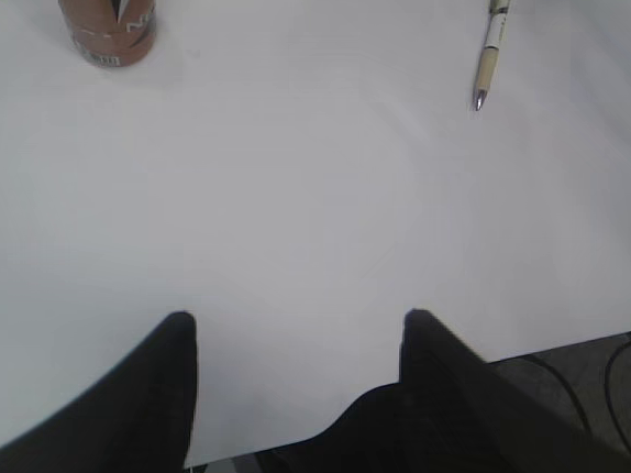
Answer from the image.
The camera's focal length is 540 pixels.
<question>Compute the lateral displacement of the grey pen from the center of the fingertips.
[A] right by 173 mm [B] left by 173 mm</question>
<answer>A</answer>
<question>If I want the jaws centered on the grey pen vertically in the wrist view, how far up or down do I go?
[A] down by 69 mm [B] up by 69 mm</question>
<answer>B</answer>
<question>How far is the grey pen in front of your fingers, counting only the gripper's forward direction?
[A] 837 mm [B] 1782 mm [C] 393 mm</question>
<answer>C</answer>
